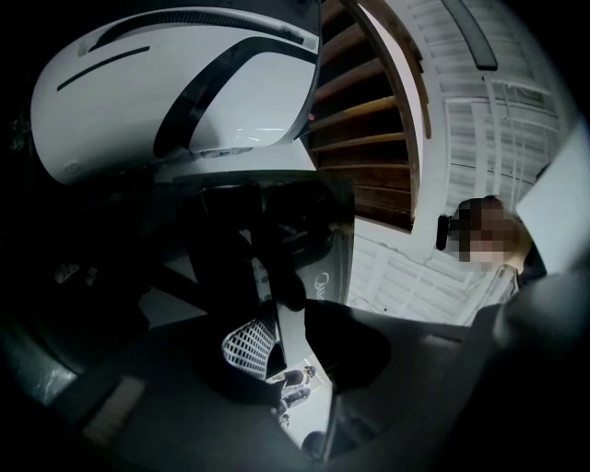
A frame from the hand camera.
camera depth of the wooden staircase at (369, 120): 0.90 metres
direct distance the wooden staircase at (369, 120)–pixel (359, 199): 0.98 metres
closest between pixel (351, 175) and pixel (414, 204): pixel (414, 204)
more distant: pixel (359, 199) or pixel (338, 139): pixel (359, 199)
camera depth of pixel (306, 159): 1.72 metres
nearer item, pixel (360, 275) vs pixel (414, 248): pixel (414, 248)
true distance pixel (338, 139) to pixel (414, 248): 1.40 metres
